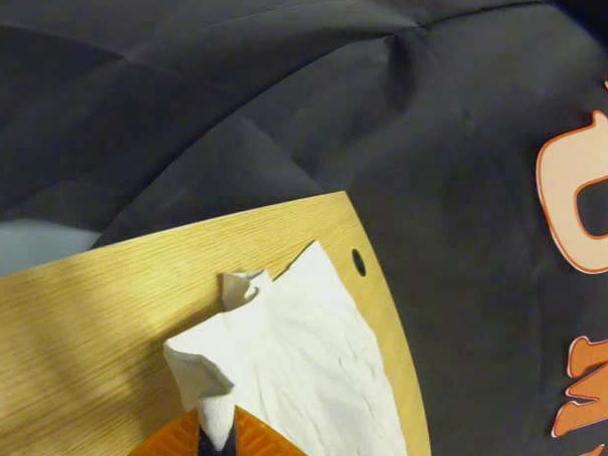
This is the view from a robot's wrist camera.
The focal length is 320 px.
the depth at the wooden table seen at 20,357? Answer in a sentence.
The range from the camera to the wooden table seen at 20,357 is 9.2cm.
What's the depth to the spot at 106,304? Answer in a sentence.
The picture puts the spot at 106,304 at a depth of 14.9cm.
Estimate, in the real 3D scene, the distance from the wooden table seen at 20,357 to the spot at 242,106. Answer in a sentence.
A string stretched from the wooden table seen at 20,357 to the spot at 242,106 would measure 53.8cm.
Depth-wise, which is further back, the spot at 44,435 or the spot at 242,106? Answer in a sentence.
Out of the spot at 44,435 and the spot at 242,106, the one further from the camera is the spot at 242,106.
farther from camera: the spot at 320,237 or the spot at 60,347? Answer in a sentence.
Of the pair the spot at 320,237 and the spot at 60,347, the one farther out is the spot at 320,237.
